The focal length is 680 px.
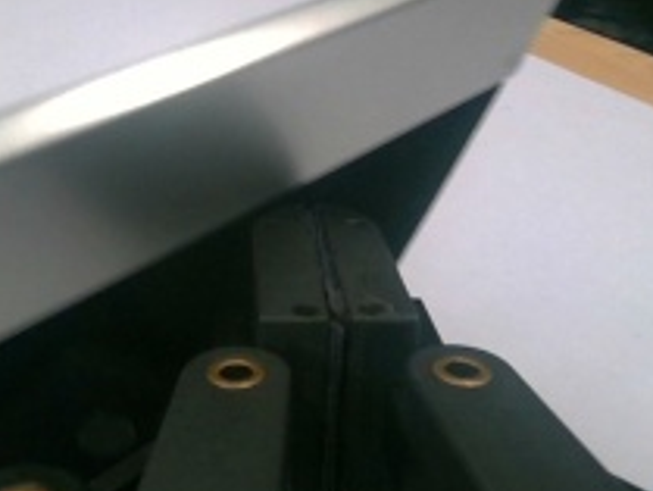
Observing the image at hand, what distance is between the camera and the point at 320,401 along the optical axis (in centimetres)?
8.1

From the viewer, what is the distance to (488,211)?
0.966 ft

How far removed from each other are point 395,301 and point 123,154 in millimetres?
39

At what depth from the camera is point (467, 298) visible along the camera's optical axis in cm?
25.8

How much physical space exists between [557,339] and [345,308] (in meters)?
0.19

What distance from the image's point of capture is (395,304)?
0.08 metres

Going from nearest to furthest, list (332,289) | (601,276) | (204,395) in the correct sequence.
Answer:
(204,395), (332,289), (601,276)

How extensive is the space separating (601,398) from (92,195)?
197 millimetres

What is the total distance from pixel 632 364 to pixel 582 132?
13.7 cm

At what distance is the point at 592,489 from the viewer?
0.06m

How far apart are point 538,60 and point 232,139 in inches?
13.01

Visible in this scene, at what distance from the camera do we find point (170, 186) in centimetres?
9.7

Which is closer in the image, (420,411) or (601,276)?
(420,411)

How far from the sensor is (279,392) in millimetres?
67

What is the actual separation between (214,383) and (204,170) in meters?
0.04

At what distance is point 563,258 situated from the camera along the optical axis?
27.8 cm

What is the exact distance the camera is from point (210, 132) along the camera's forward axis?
0.308 feet

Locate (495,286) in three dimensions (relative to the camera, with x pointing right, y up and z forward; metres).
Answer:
(0.062, -0.015, 0.264)

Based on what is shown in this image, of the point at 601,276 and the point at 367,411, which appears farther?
the point at 601,276

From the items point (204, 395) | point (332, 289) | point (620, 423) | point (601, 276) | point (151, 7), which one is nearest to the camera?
point (204, 395)

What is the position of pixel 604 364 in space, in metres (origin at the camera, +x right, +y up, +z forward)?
(0.093, -0.040, 0.243)

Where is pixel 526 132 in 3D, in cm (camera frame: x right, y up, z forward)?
(9.5, 5.5, 33.7)

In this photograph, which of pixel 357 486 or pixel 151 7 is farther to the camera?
pixel 151 7
